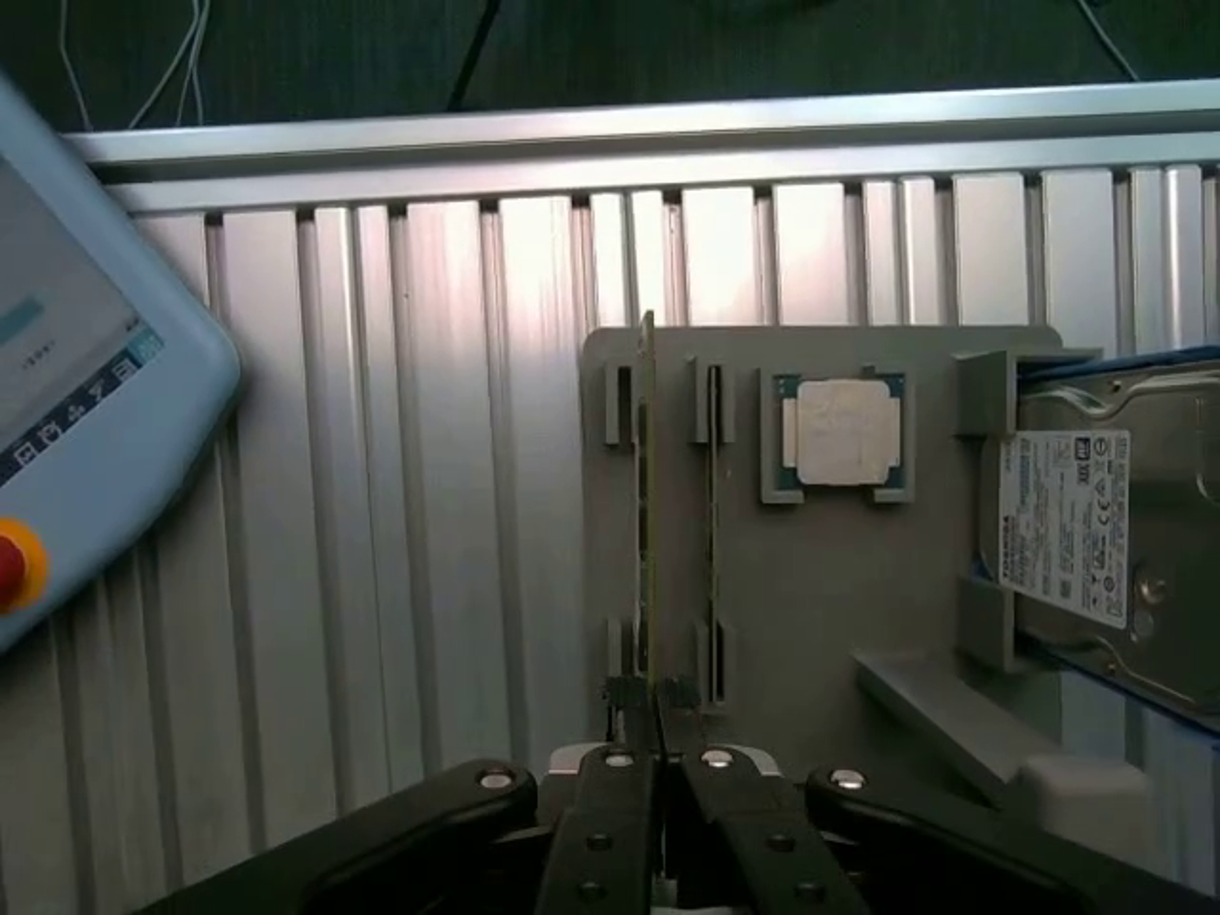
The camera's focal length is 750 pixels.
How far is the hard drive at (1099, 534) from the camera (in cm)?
25.0
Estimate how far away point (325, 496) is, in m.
0.329
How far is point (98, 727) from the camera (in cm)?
33.0
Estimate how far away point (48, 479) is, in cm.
29.3
